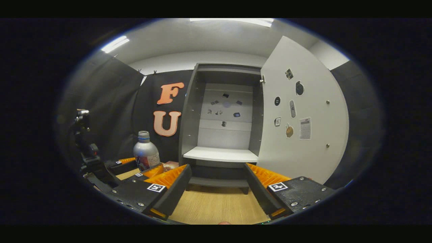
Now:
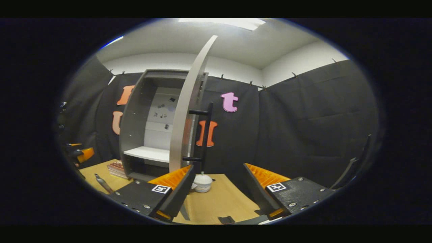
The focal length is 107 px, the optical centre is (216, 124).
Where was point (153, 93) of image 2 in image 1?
[203, 90]
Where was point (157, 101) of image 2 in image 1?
[209, 97]
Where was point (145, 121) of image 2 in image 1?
[199, 119]
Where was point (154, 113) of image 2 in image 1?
[208, 110]
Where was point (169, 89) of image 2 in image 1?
[218, 85]
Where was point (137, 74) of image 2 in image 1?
[172, 72]
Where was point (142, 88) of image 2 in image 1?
[197, 83]
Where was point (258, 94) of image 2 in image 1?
hidden
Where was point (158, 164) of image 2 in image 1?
[213, 164]
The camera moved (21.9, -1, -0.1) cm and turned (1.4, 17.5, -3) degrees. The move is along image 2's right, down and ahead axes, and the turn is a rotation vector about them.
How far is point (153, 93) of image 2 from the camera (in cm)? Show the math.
Match in image 1: (203, 90)
Lens distortion: too large to triangulate
Estimated depth ≈ 78.9 cm
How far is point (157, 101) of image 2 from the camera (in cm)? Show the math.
Match in image 1: (209, 97)
Lens distortion: too large to triangulate
Estimated depth ≈ 82.3 cm
